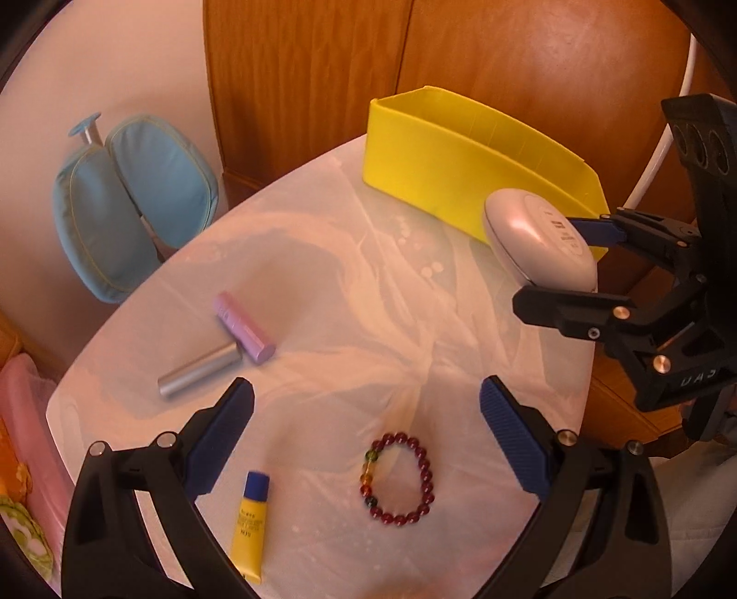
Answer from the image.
From the camera's viewpoint, is the spot at (437, 300) closer in than the spot at (478, 484)? Yes or no? -> no
What's the depth of the pink tube in this frame? Use a full sentence. -> The pink tube is at a depth of 22.1 cm.
Give a pixel on the blue cap, and its distance along the optical axis in cm. -> (256, 486), 15.9 cm
